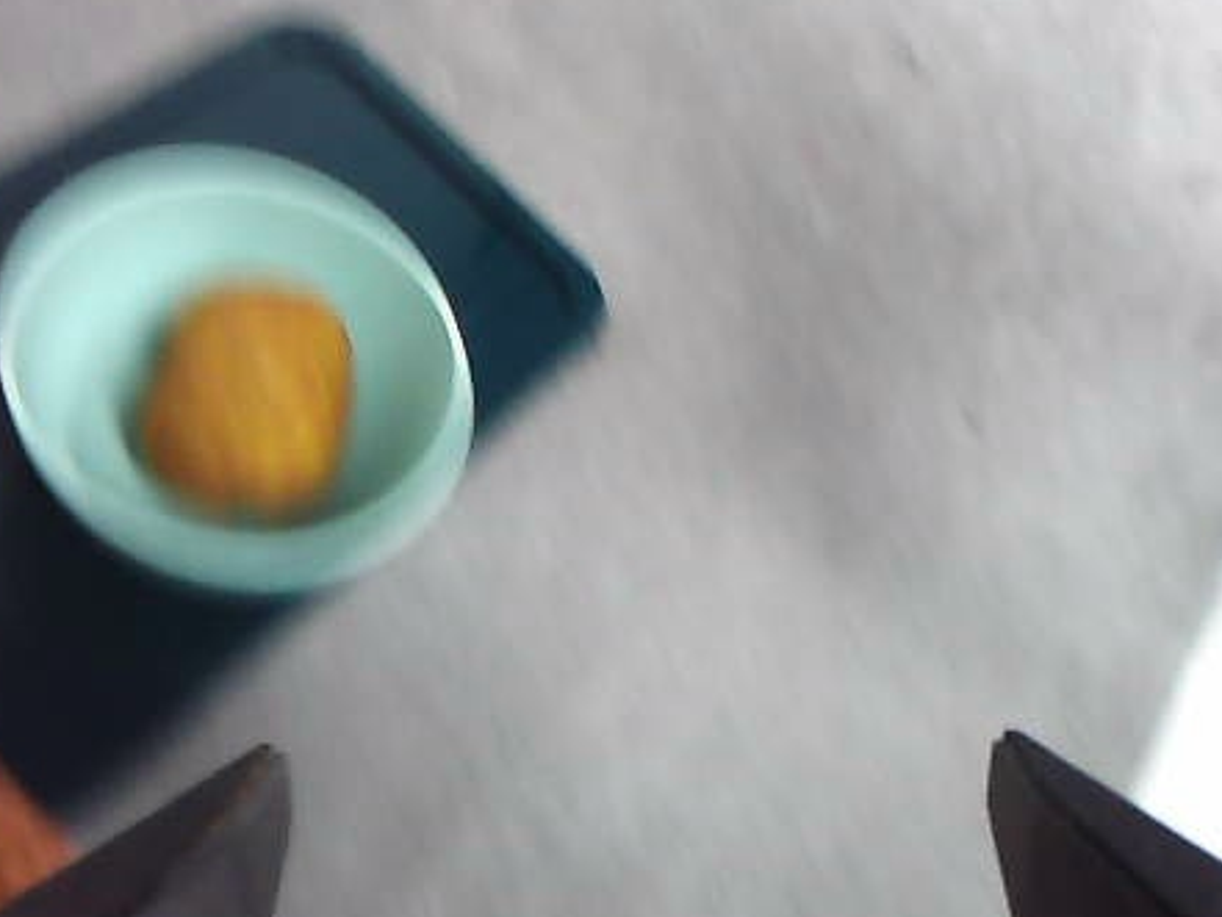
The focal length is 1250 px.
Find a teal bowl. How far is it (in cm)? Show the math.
Pixel: (153, 228)
Edge pixels: (21, 438), (444, 297)
Size in the image = √((444 - 21)² + (438 - 297)²) = 446 px
Physical size ≈ 12.1 cm
Distance from the camera = focal length × physical size / size in the image = 1250 × 12.1 / 446 = 33.9 cm
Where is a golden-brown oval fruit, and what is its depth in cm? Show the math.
Pixel: (250, 394)
Edge pixels: (228, 515), (268, 286)
Size in the image = √((268 - 228)² + (515 - 286)²) = 232 px
Physical size ≈ 7.0 cm
Distance from the camera = focal length × physical size / size in the image = 1250 × 7.0 / 232 = 37.7 cm
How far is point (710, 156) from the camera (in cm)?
53.1
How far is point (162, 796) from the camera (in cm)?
34.0
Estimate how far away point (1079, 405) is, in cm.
55.2
